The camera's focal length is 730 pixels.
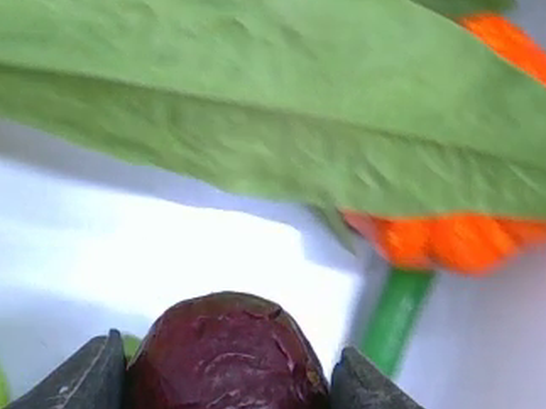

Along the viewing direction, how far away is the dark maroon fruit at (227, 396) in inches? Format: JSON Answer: {"estimate_in": 4.8}
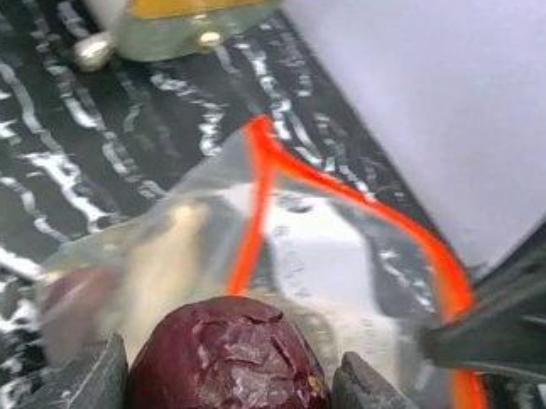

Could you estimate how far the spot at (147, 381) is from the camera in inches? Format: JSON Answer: {"estimate_in": 5.1}
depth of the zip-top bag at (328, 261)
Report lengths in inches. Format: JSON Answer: {"estimate_in": 10.4}
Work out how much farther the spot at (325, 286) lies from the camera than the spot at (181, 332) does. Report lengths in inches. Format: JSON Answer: {"estimate_in": 5.2}
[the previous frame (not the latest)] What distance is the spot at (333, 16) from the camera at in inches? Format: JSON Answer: {"estimate_in": 7.5}
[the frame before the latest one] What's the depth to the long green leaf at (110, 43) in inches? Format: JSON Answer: {"estimate_in": 6.9}
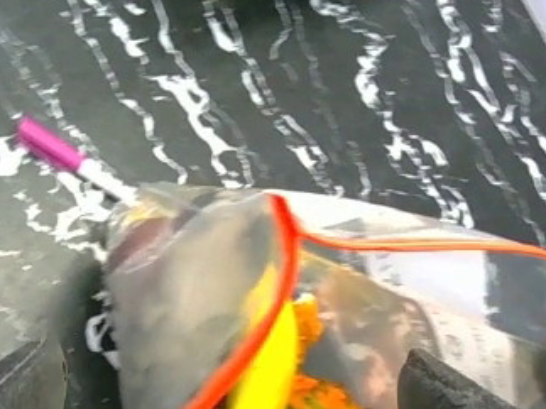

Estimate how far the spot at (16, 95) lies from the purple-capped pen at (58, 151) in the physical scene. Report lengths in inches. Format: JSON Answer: {"estimate_in": 1.7}
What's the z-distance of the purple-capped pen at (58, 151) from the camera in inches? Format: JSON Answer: {"estimate_in": 16.3}
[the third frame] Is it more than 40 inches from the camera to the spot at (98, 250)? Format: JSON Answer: {"estimate": false}
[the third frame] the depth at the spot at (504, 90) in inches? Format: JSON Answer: {"estimate_in": 26.1}
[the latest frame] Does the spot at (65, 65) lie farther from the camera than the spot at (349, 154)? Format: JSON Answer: {"estimate": false}
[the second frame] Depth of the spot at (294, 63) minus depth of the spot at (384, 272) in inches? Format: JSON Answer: {"estimate_in": 20.1}
